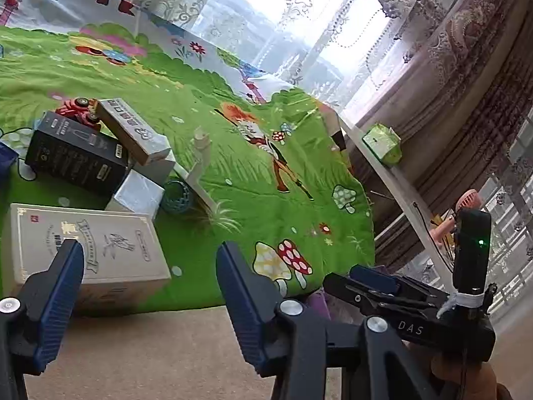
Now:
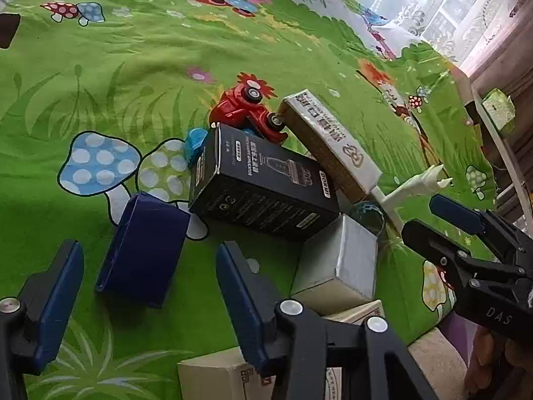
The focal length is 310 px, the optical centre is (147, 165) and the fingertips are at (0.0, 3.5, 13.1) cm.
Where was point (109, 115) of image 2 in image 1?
out of view
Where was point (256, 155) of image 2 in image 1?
[67, 127]
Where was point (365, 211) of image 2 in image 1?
[169, 183]
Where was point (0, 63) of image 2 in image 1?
out of view
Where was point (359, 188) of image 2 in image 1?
[143, 152]
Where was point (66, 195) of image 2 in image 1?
out of view
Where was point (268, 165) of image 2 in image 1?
[73, 133]
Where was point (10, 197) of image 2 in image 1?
out of view
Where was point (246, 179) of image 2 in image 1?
[54, 135]
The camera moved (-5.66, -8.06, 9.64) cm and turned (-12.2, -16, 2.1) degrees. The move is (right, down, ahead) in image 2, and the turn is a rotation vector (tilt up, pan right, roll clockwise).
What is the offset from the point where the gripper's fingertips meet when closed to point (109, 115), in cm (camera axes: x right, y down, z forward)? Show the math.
In image 1: out of view, so can't triangulate
Depth ≈ 20.4 cm
Right of the camera = (x - centre x) * depth / focal length = (109 - 147) * 20.4 / 310 = -2.5 cm
Down from the camera = (y - centre y) * depth / focal length = (115 - 165) * 20.4 / 310 = -3.3 cm
Offset = (right, down, depth) - fingertips = (-2.5, -3.3, 20.4) - (0.0, 3.5, 13.1) = (-2.5, -6.8, 7.3) cm
Between the fingers? no
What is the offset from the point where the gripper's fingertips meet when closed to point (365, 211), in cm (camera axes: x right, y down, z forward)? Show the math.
In image 1: (169, 183)
Lens distortion: too large to triangulate
Depth ≈ 18.4 cm
Right of the camera ≈ 15.9 cm
Down from the camera ≈ 3.4 cm
Offset = (right, down, depth) - fingertips = (15.9, 3.4, 18.4) - (0.0, 3.5, 13.1) = (15.9, -0.1, 5.3) cm
Between the fingers? no
